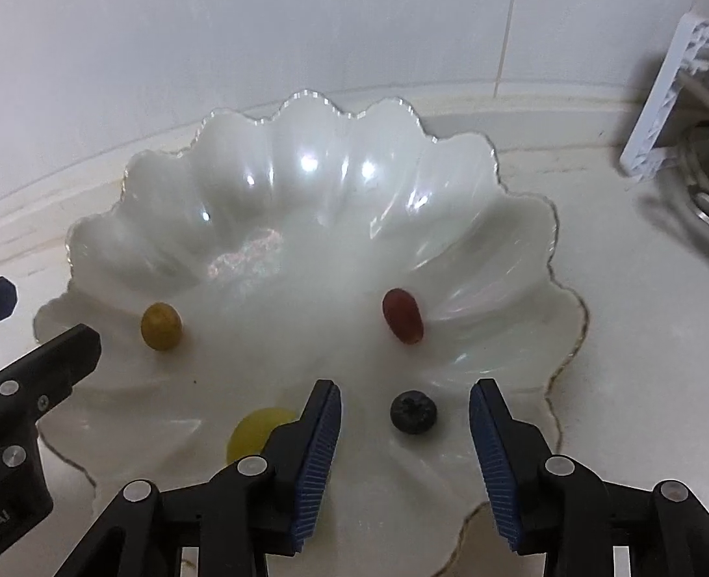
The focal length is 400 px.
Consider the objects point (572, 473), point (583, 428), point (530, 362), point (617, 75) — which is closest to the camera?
point (572, 473)

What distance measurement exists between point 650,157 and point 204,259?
0.372 m

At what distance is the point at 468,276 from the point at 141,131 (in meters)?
0.260

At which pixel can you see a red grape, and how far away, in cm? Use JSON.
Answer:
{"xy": [403, 315], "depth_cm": 21.6}

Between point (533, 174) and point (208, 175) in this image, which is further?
point (533, 174)

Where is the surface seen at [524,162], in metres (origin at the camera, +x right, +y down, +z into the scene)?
(0.143, -0.108, 0.308)

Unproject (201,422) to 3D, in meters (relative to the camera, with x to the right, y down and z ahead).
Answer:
(-0.088, 0.075, 0.206)

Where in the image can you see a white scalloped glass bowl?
(301,200)

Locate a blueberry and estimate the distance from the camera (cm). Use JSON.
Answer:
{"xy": [413, 411], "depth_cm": 18.8}

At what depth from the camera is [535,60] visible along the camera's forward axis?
256 mm

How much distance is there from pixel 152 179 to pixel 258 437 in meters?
0.186

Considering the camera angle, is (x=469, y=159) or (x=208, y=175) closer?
(x=469, y=159)

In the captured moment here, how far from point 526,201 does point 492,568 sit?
195mm

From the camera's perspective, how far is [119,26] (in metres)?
0.187

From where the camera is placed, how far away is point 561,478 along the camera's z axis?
6.5cm

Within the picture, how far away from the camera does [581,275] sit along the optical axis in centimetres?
24.5

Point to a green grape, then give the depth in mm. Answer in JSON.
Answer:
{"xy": [256, 430], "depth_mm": 159}

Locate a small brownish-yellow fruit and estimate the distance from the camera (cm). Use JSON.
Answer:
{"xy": [160, 326], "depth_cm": 21.5}

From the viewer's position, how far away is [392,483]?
17.6 cm

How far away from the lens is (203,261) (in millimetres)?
263

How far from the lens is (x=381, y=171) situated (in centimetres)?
25.4

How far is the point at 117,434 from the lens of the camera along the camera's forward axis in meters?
0.175
